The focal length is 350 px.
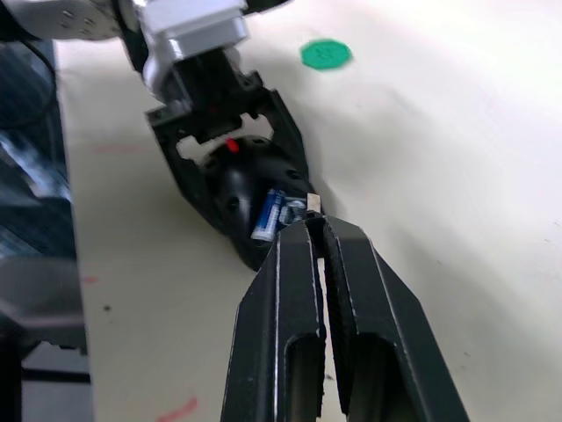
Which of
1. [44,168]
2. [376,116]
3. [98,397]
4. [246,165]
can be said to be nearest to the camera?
[98,397]

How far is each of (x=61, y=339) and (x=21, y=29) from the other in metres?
0.304

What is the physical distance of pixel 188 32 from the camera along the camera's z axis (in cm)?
15.8

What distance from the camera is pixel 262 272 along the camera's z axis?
0.072 metres

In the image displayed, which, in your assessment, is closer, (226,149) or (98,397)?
(98,397)

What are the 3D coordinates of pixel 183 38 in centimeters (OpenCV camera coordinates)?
(-4.5, -7.9, 15.9)

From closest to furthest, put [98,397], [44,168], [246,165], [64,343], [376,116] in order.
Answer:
[98,397]
[246,165]
[376,116]
[64,343]
[44,168]

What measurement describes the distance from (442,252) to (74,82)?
1.196ft

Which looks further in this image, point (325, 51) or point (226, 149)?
point (325, 51)

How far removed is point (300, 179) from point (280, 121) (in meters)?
0.045

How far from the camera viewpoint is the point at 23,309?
344 millimetres

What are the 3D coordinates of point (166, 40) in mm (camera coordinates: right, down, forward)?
(-54, -79, 162)

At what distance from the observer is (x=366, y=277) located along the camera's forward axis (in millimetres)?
68

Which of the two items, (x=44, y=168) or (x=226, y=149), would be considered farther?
(x=44, y=168)

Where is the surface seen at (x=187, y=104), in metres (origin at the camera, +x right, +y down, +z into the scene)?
(-0.055, -0.061, 0.202)

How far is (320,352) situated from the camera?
0.197ft

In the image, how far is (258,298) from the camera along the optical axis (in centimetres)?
6.6

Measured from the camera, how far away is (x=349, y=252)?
7.4cm

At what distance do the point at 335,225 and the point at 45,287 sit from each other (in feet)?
1.295

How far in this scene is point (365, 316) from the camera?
0.199ft

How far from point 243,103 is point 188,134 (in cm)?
4.1

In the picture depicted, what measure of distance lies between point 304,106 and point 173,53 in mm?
143

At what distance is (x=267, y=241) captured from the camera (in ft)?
0.634
